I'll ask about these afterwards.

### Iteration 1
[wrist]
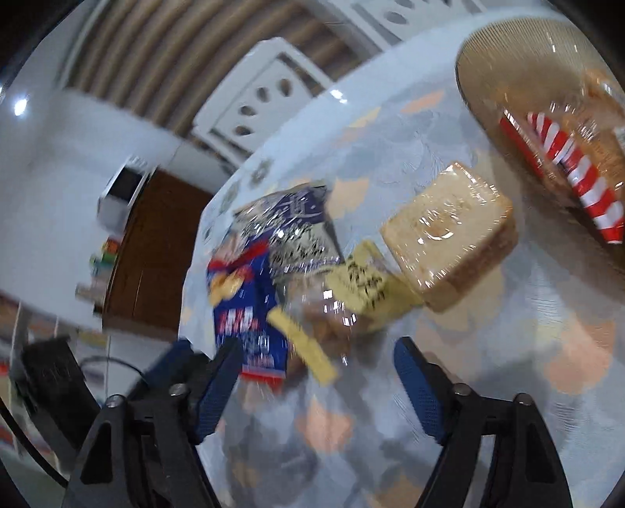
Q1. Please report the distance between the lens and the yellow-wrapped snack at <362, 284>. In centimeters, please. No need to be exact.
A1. 14 cm

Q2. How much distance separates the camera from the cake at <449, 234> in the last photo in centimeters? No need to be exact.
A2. 11 cm


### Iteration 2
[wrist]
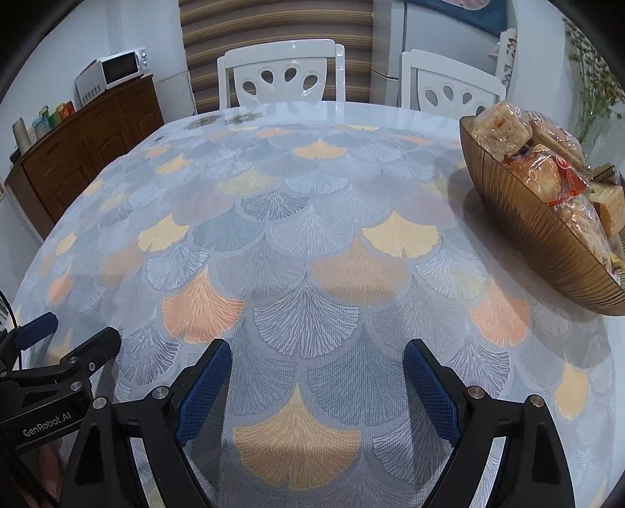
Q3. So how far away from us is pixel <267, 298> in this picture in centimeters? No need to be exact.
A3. 13 cm

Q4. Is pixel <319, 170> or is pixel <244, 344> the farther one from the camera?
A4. pixel <319, 170>

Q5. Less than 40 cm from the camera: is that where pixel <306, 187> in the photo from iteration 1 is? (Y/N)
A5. Y

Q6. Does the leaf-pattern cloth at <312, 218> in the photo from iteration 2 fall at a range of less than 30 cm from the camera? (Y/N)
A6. Y

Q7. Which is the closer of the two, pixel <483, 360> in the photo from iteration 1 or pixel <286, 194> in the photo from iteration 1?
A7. pixel <483, 360> in the photo from iteration 1

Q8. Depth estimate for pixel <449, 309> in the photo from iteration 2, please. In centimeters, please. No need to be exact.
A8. 13 cm

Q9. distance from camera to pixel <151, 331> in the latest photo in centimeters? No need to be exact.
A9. 12 cm

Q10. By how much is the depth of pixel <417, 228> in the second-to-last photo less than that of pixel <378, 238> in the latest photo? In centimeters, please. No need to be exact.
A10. 4 cm

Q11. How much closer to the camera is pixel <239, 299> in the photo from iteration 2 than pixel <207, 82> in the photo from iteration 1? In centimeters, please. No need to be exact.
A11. 90 cm

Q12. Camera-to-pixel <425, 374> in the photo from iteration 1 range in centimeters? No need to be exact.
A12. 8 cm

